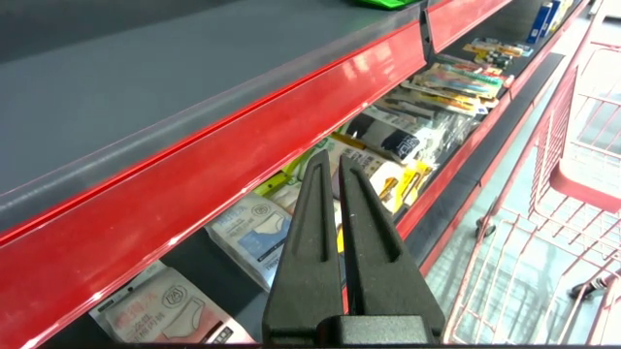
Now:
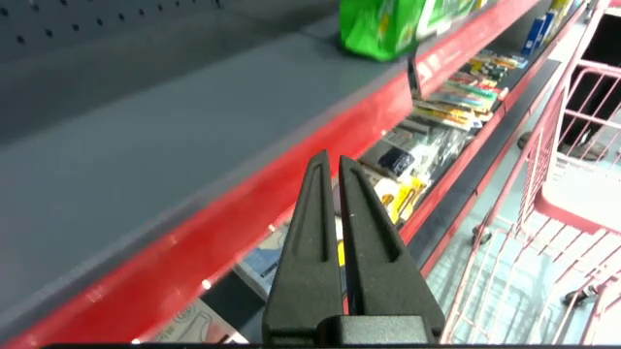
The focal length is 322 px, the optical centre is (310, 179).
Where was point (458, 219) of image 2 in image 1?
[461, 211]
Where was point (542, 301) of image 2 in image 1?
[549, 295]
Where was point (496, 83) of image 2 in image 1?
[501, 71]
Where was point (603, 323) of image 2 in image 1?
[613, 315]
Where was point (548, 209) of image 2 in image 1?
[566, 185]
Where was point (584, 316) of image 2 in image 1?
[592, 310]
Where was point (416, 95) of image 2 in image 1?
[429, 50]
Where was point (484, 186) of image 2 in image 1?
[488, 178]
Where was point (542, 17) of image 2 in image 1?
[548, 5]
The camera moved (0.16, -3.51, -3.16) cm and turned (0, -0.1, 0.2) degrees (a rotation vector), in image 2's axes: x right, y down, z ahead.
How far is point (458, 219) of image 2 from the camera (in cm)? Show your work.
Match in image 1: (461, 211)
Lens distortion: small
With the camera's turn undone = (461, 211) rotated by (0, 0.1, -0.2) degrees = (462, 210)
Parallax in y = 210 - 219 = -9 px, too small to triangulate
Estimated depth ≈ 121.1 cm
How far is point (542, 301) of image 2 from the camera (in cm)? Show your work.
Match in image 1: (549, 295)
Lens distortion: small
With the camera's turn undone = (549, 295) rotated by (0, 0.1, -0.2) degrees = (550, 294)
Parallax in x = 550 - 542 = 8 px, too small to triangulate
Estimated depth ≈ 108.2 cm
